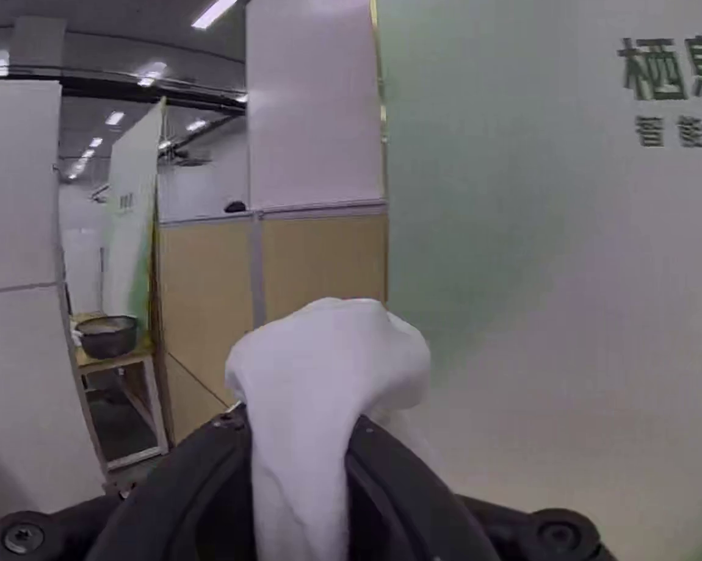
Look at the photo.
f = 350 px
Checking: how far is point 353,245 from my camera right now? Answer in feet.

2.2

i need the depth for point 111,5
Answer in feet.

10.0

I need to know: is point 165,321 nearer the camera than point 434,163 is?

No.

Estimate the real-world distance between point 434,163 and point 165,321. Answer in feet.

4.7

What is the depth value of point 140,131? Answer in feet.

5.4

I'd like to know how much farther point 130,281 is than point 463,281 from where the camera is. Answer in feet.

3.9

